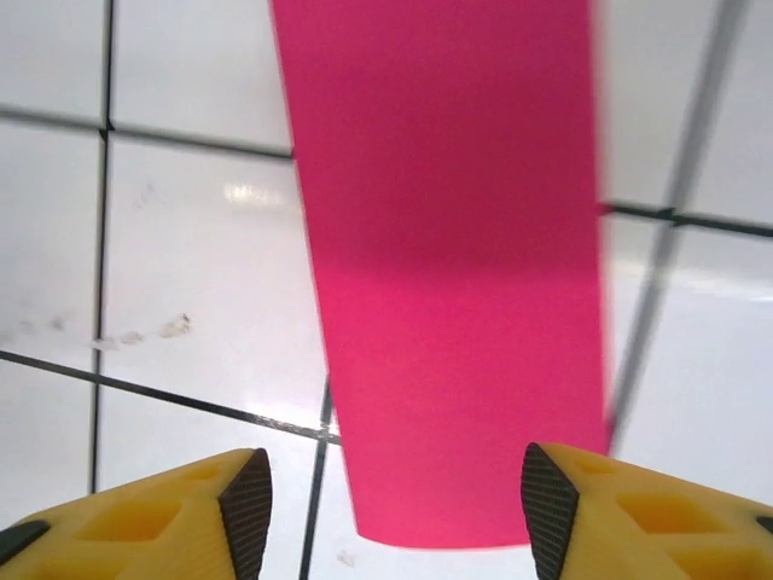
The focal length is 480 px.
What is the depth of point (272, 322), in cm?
17.8
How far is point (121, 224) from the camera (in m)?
0.183
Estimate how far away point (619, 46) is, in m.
0.141
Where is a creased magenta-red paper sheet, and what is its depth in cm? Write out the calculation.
Pixel: (441, 114)
Endpoints: (316, 276), (598, 264)
Size in pixels = sqrt((598 - 316)**2 + (276 - 264)**2) = 282 px
True size ~ 9.3 cm
Depth = focal length * true size / size in pixels = 480 * 9.3 / 282 = 15.8 cm
